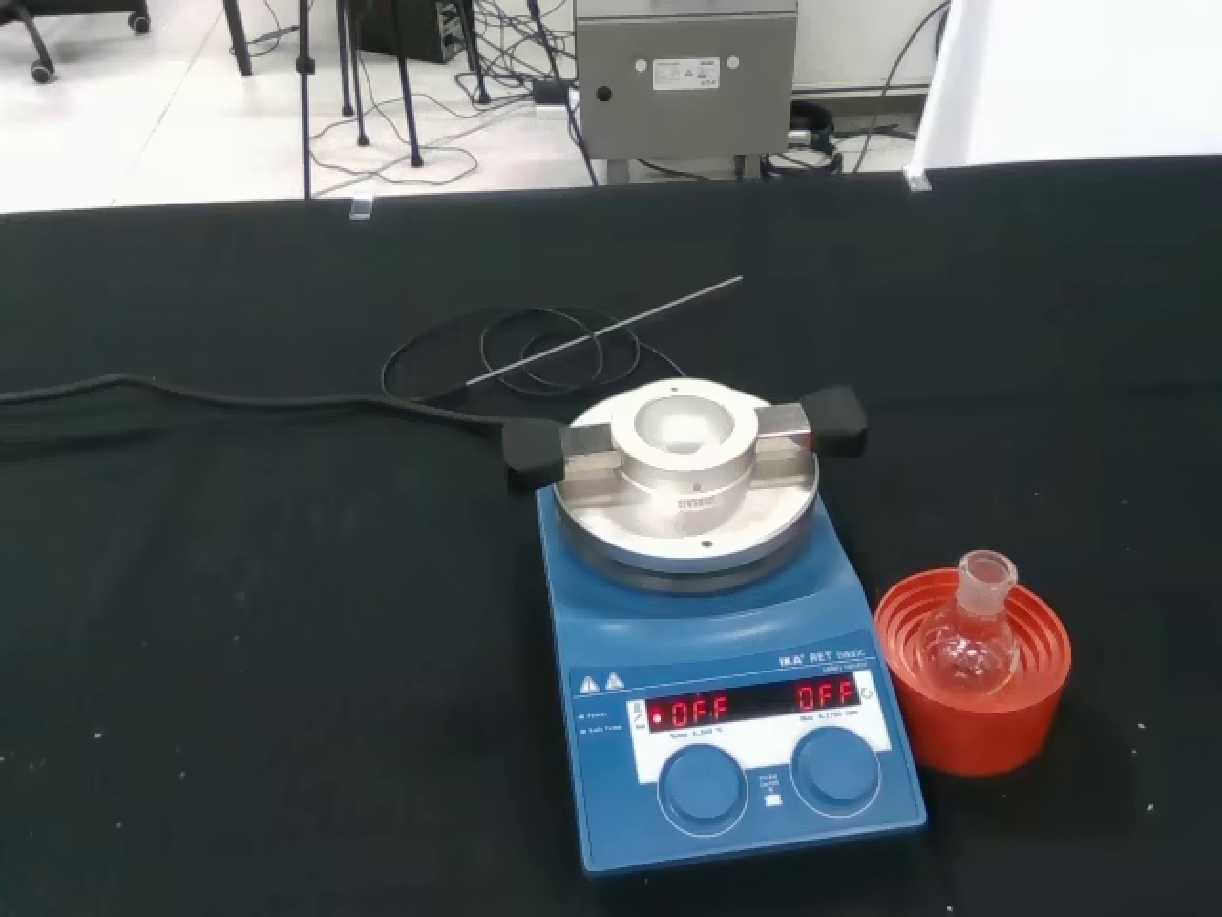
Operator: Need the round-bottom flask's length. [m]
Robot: About 0.075 metres
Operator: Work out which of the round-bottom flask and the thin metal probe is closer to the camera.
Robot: The round-bottom flask
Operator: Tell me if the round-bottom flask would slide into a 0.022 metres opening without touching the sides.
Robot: No
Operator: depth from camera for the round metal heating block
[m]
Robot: About 0.583 metres
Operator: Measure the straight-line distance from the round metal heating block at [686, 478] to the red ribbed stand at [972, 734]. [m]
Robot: About 0.183 metres
